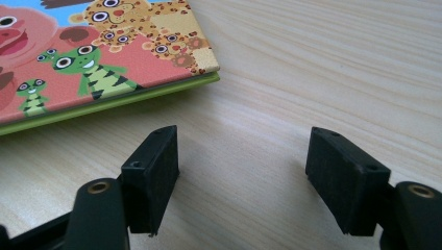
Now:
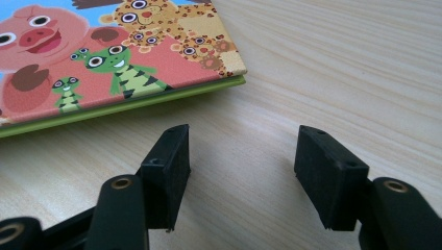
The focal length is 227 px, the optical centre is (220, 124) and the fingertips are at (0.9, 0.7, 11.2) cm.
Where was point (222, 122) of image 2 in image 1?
[199, 120]
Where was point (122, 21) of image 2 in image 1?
[93, 20]
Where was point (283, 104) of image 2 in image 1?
[261, 100]
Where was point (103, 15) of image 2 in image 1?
[73, 14]
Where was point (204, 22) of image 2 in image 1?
[178, 19]
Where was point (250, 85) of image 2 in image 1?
[228, 82]
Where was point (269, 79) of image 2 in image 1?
[247, 75]
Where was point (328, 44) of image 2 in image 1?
[308, 38]
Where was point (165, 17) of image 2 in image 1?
[137, 15]
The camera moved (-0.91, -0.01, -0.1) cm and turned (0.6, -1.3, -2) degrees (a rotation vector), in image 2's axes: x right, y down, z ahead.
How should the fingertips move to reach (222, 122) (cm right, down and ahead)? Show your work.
Match in image 1: (199, 120)
Lens distortion: small
With the camera's turn undone = (199, 120) rotated by (-0.6, 1.3, 2) degrees = (204, 122)
Shift in x = 204 - 222 = -18 px
Pixels from centre = 204 - 220 = -16 px
Depth = (focal length * move right - pixels from centre * move ahead) / shift = (227 * (-0.91) - (-16) * (-0.1)) / (-18) = (-206.57 - 1.6) / (-18) = -208.17 / (-18) = 11.6 cm
Right of the camera = (x - centre x) * depth / focal length = (222 - 220) * 11.6 / 227 = 0.1 cm
Down from the camera = (y - centre y) * depth / focal length = (122 - 124) * 11.6 / 227 = -0.1 cm
Offset = (right, down, depth) - fingertips = (0.1, -0.1, 11.6) - (0.9, 0.7, 11.2) = (-0.8, -0.8, 0.4) cm
Between the fingers? maybe
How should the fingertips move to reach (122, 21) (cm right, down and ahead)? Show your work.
Match in image 1: (93, 20)
Lens distortion: small
With the camera's turn undone = (93, 20) rotated by (-0.6, 1.3, 2) degrees = (104, 20)
Shift in x = 104 - 122 = -18 px
Pixels from centre = 104 - 220 = -116 px
Depth = (focal length * move right - pixels from centre * move ahead) / shift = (227 * (-0.91) - (-116) * (-0.1)) / (-18) = (-206.57 - 11.6) / (-18) = -218.17 / (-18) = 12.1 cm
Right of the camera = (x - centre x) * depth / focal length = (122 - 220) * 12.1 / 227 = -5.2 cm
Down from the camera = (y - centre y) * depth / focal length = (21 - 124) * 12.1 / 227 = -5.5 cm
Offset = (right, down, depth) - fingertips = (-5.2, -5.5, 12.1) - (0.9, 0.7, 11.2) = (-6.1, -6.2, 0.9) cm
Between the fingers? no
